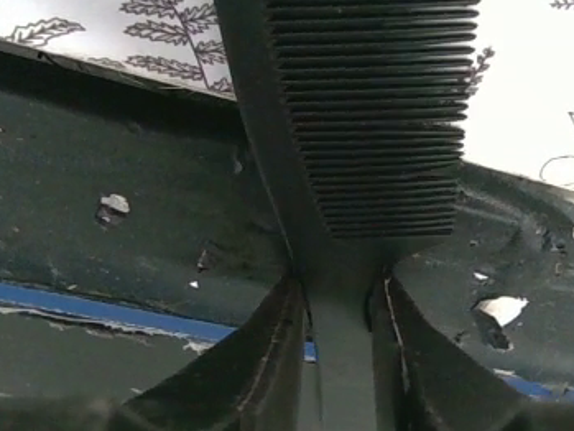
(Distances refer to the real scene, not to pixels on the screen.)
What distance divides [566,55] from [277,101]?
4.4 cm

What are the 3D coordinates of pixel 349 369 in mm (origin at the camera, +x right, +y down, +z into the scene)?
(17, 40, 169)

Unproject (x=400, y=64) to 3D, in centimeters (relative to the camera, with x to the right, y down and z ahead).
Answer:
(1.6, -2.1, 9.0)

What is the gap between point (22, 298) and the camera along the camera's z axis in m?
0.157

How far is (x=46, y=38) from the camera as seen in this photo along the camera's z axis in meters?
0.099

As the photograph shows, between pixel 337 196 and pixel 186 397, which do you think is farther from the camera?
pixel 337 196

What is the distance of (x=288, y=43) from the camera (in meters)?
0.089

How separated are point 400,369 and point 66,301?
0.096 meters

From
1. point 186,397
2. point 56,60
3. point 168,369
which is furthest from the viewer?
point 168,369

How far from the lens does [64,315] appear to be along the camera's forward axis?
0.525 feet

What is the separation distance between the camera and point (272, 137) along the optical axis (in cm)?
10.2

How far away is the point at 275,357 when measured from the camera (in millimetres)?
95

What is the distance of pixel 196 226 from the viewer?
0.444 feet

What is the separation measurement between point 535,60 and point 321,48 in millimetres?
33

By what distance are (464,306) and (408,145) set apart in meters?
0.062

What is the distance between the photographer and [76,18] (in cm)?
9.6

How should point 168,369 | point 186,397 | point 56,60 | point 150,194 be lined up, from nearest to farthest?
point 186,397, point 56,60, point 150,194, point 168,369

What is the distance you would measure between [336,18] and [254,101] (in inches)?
0.74

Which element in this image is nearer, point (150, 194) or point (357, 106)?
point (357, 106)

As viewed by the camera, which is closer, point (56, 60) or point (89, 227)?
point (56, 60)

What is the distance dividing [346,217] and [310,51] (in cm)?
3.7

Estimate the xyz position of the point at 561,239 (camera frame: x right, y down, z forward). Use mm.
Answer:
(56, 5, 128)

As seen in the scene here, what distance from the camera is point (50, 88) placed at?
0.363 feet
